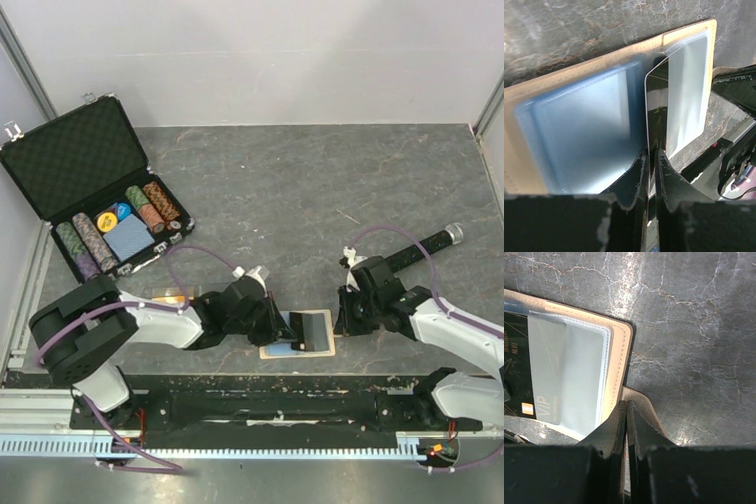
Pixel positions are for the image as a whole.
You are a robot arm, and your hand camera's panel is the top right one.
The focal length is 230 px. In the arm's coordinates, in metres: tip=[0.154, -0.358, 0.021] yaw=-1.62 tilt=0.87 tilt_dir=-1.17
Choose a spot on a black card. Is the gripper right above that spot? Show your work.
Black card: at (658, 107)
Spot straight below the gripper: (640, 148)
Gap right in the image ~ 0.012 m
Gap up in the image ~ 0.028 m
Image right, in the arm's axes = (cos(yaw), sin(yaw)) = (cos(-1.62), sin(-1.62)) = (-0.049, -0.999)
Image up, in the arm's axes = (-sin(yaw), cos(yaw)) = (0.999, -0.049)
Move = gap right * image right + gap up * image up = 0.012 * (-0.049, -0.999) + 0.028 * (0.999, -0.049) = (0.027, -0.013) m
Goal = tip + move = (0.154, -0.358) + (0.027, -0.013) = (0.181, -0.371) m
Distance to move = sqrt(0.027**2 + (-0.013)**2) = 0.030 m
Lined up (within 0.02 m)? 0.030 >= 0.02, so no
